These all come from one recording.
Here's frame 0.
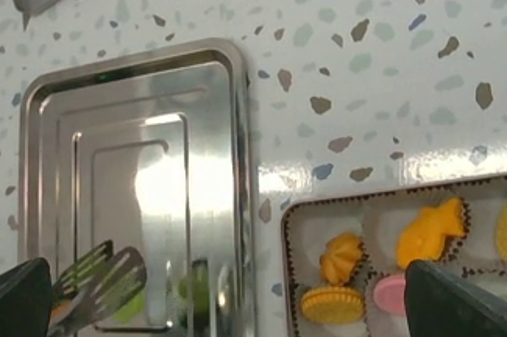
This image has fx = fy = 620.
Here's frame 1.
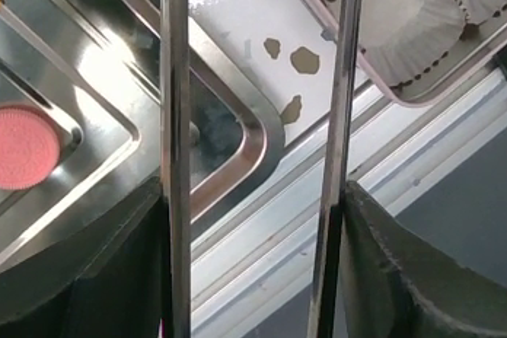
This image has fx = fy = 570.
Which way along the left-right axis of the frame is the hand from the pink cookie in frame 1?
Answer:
right
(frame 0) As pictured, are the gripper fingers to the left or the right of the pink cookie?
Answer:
left
